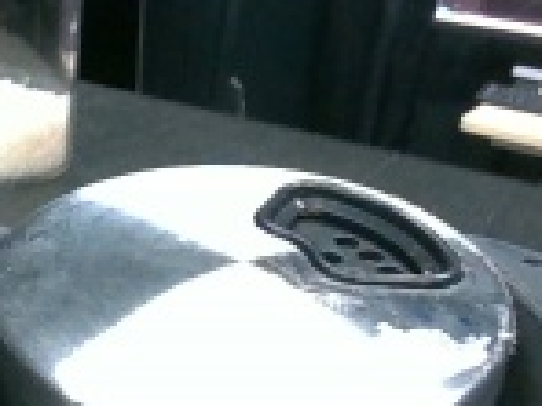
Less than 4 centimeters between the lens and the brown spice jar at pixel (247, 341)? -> No.
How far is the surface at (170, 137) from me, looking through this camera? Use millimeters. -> 354 millimeters.
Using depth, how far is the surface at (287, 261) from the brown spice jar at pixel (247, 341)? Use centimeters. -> 1.5 centimeters.
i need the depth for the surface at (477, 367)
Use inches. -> 3.1 inches.
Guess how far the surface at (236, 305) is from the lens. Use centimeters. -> 8.2 centimeters.
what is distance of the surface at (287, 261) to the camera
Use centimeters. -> 9.0 centimeters.
